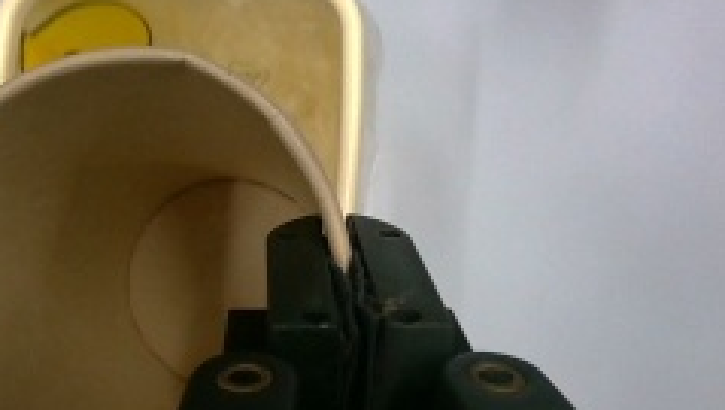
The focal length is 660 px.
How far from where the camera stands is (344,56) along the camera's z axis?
0.877 feet

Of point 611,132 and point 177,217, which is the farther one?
point 611,132

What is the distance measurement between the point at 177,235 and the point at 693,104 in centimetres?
34.2

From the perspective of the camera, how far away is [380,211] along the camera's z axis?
1.341 ft

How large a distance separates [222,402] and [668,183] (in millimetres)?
389

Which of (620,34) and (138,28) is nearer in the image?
(138,28)

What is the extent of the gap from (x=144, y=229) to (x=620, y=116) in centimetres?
32.2

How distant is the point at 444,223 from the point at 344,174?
15.6 cm

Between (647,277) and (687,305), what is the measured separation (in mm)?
26

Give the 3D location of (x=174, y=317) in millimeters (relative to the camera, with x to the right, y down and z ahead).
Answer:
(-50, 30, 169)

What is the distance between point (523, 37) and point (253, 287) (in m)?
0.299

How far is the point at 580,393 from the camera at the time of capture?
0.396 metres

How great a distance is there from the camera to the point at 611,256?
403 mm

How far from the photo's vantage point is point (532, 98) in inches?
16.24

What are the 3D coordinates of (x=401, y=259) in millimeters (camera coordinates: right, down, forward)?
(5, 8, 99)

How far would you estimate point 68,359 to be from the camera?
136 mm

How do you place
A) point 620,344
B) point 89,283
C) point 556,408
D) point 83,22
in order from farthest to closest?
point 620,344, point 83,22, point 89,283, point 556,408

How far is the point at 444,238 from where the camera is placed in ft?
1.332

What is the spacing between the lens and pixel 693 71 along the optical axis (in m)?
0.412

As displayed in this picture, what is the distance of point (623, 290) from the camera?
15.79 inches

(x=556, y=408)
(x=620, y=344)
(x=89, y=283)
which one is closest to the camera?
(x=556, y=408)

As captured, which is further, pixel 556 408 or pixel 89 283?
pixel 89 283

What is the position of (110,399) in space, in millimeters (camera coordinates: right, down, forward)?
(-59, 45, 145)
